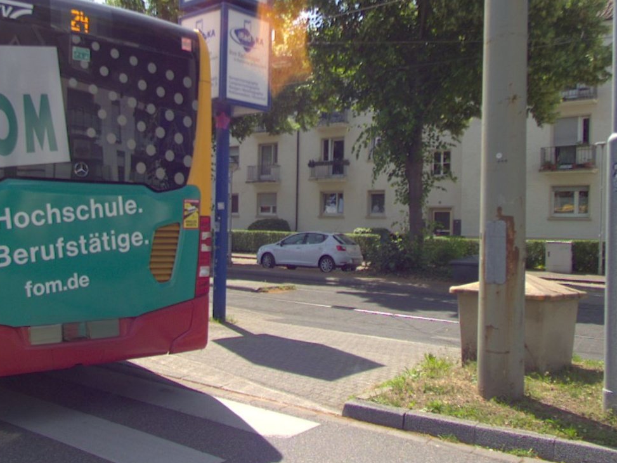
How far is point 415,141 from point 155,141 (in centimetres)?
1569

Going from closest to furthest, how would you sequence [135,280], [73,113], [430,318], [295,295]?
[73,113]
[135,280]
[430,318]
[295,295]

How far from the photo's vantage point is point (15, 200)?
4.13 m

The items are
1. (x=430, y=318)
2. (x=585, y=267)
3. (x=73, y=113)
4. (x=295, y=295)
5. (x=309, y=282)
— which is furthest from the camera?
(x=585, y=267)

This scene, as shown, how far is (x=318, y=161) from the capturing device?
1381 inches

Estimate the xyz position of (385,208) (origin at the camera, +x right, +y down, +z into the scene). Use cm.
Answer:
(385, -115, 3338)

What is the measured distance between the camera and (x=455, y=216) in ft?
105

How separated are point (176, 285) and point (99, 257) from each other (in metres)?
0.73

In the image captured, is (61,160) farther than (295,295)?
No

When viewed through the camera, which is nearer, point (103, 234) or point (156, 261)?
point (103, 234)

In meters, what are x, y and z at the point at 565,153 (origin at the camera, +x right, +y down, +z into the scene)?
(11.03, -3.30, 28.99)

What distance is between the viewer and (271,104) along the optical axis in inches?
363

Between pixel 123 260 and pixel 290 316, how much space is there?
6.50 metres

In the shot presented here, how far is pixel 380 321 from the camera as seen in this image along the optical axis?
1091cm

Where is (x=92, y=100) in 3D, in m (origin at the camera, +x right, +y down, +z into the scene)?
(-1.58, -0.93, 4.46)

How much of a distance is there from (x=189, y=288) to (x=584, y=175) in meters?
26.3

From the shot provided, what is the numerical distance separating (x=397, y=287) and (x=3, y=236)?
13.7 metres

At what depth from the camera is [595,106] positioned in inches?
1100

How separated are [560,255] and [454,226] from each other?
7543 mm

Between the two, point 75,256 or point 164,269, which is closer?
point 75,256

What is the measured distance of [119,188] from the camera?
4.68m

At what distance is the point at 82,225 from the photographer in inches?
176

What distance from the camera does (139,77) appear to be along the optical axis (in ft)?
15.7
